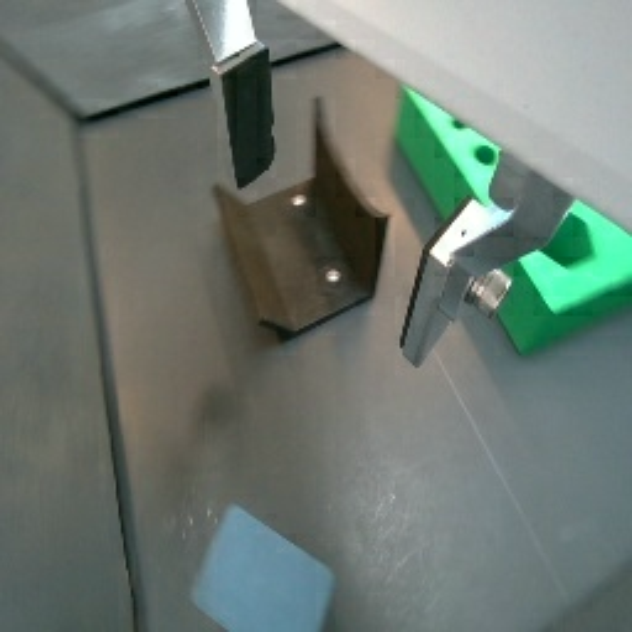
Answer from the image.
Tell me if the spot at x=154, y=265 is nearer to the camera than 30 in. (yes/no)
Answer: Yes.
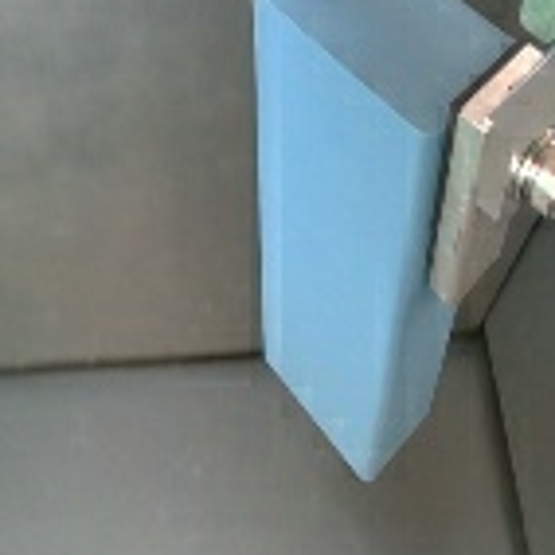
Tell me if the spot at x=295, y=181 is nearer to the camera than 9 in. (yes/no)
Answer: Yes.
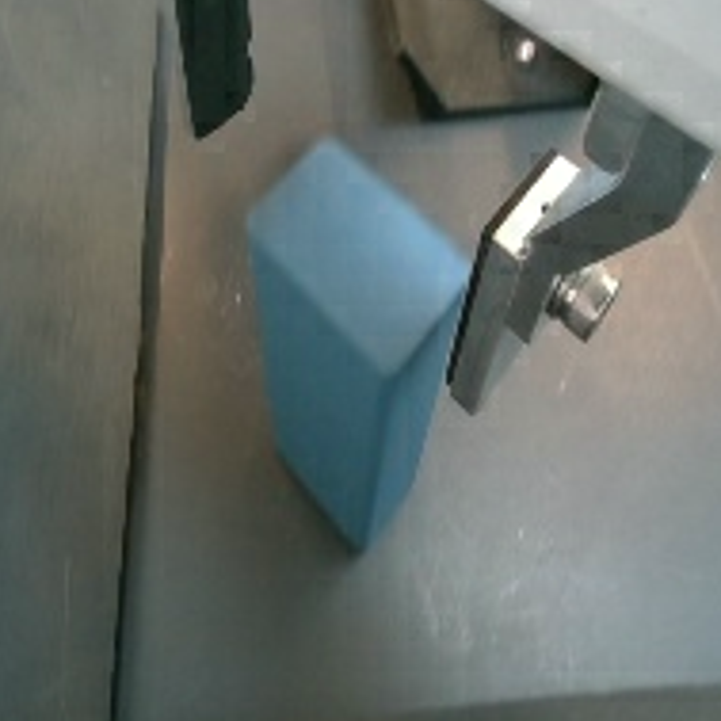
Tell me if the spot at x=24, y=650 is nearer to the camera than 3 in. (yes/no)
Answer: No.
